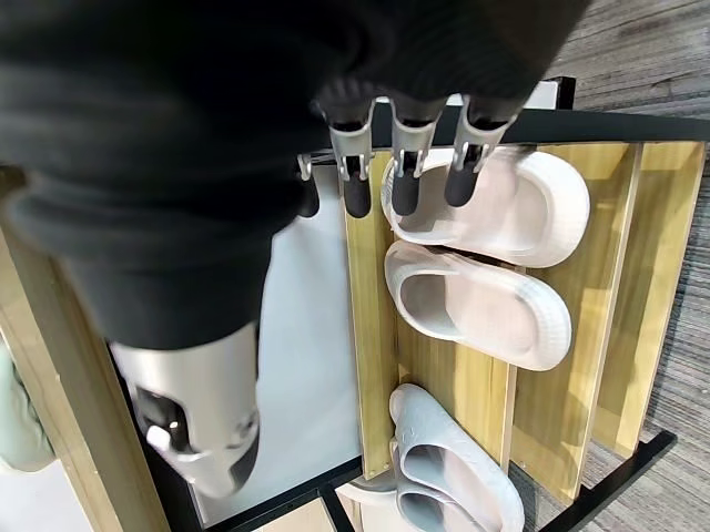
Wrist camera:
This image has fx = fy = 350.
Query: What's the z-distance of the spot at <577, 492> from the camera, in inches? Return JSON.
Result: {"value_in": 19.9}
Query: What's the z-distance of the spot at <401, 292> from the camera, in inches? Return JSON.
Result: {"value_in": 14.2}
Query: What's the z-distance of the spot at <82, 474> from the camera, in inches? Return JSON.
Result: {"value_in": 7.5}
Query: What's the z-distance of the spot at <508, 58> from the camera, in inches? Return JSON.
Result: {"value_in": 2.5}
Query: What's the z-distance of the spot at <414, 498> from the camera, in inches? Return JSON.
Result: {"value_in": 19.1}
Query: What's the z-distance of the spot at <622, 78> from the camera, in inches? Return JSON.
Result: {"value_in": 22.0}
